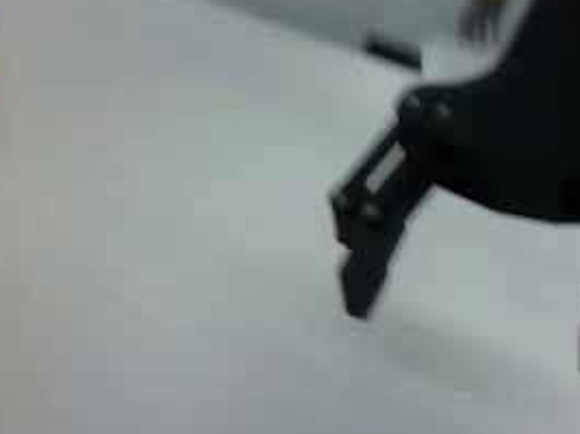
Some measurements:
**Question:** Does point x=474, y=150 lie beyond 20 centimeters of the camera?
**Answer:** yep

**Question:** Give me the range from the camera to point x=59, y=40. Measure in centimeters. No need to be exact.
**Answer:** Around 71 centimeters.

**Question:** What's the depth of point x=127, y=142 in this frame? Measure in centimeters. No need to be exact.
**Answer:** Somewhere near 63 centimeters.

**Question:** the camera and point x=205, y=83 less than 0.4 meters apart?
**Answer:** nope

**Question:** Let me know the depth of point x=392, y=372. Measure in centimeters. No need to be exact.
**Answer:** The depth is 54 centimeters.

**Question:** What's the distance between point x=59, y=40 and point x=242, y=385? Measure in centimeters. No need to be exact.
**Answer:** Roughly 28 centimeters in a straight line.

